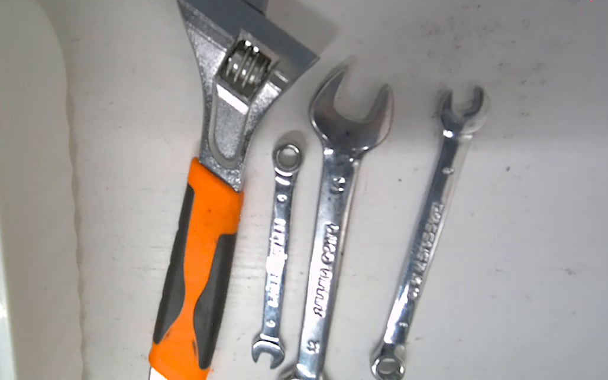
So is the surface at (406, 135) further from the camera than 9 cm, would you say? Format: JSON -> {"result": true}
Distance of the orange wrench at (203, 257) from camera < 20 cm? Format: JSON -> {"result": true}
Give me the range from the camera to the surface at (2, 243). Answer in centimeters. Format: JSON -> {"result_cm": 9.5}
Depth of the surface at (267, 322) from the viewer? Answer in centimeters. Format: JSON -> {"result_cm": 17.8}
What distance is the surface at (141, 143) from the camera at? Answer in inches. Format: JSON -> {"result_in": 6.0}
